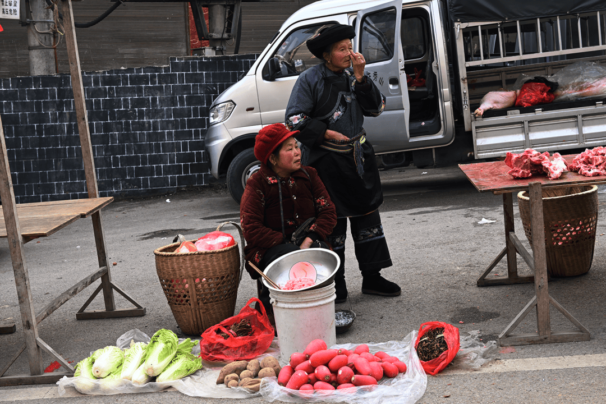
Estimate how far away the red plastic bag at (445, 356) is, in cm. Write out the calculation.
Opposite edges: (435, 321), (435, 374)
True span ~ 28.9 cm
Apparent span = 374 - 321 = 53 px
Focal length ~ 590 px
Depth = focal length * true span / apparent span = 590 * 28.9 / 53 = 321.7 cm
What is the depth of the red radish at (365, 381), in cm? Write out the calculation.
Opposite edges: (351, 380), (376, 380)
True span ~ 12.9 cm
Apparent span = 376 - 351 = 25 px
Depth = focal length * true span / apparent span = 590 * 12.9 / 25 = 304.4 cm
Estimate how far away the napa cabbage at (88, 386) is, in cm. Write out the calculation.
Opposite edges: (74, 383), (98, 387)
True span ~ 13.2 cm
Apparent span = sqrt((98 - 74)**2 + (387 - 383)**2) = 24 px
Depth = focal length * true span / apparent span = 590 * 13.2 / 24 = 324.5 cm
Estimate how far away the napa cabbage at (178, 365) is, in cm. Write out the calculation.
Opposite edges: (156, 378), (201, 358)
True span ~ 28.3 cm
Apparent span = sqrt((201 - 156)**2 + (378 - 358)**2) = 49 px
Depth = focal length * true span / apparent span = 590 * 28.3 / 49 = 340.8 cm
